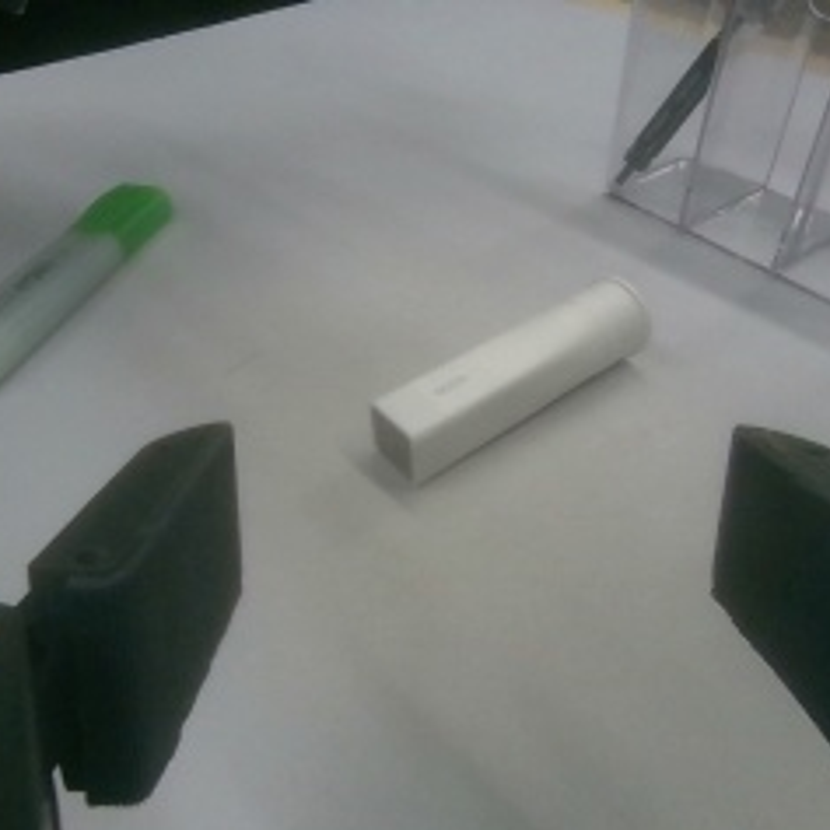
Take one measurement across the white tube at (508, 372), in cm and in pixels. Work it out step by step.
Real size: about 2.5 cm
Opposite edges: (490, 340), (533, 416)
Size in pixels = sqrt((533 - 490)^2 + (416 - 340)^2) = 87 px
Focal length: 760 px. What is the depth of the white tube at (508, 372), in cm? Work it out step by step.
Distance = focal length * real size / size in pixels = 760 * 2.5 / 87 = 21.8 cm
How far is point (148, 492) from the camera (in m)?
0.080
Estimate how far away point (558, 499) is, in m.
0.203
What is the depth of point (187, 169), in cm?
34.9
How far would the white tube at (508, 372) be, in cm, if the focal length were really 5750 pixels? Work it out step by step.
Distance = focal length * real size / size in pixels = 5750 * 2.5 / 87 = 165.2 cm
